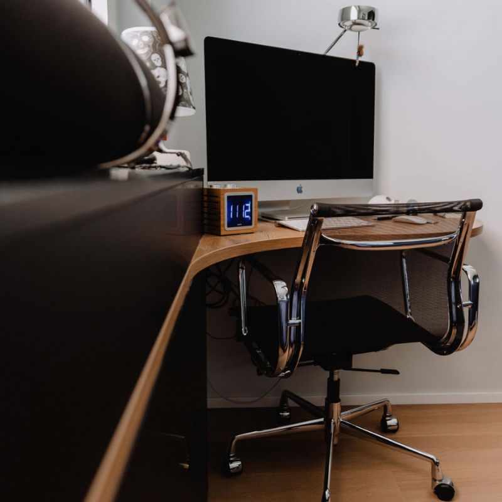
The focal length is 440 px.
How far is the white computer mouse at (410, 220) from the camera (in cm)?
110.9
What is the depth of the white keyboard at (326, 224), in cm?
99.2
